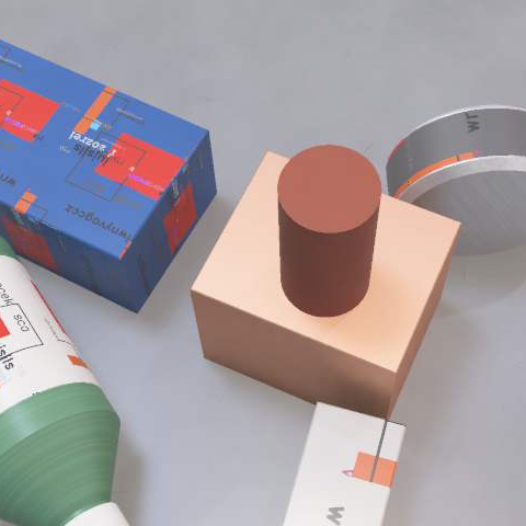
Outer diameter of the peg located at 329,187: 3.7 centimeters
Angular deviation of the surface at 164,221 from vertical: 0 deg
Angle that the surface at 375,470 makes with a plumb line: 90 deg
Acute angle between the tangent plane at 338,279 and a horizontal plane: 90 deg
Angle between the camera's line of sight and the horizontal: 62 deg
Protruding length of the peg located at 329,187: 6.9 centimeters
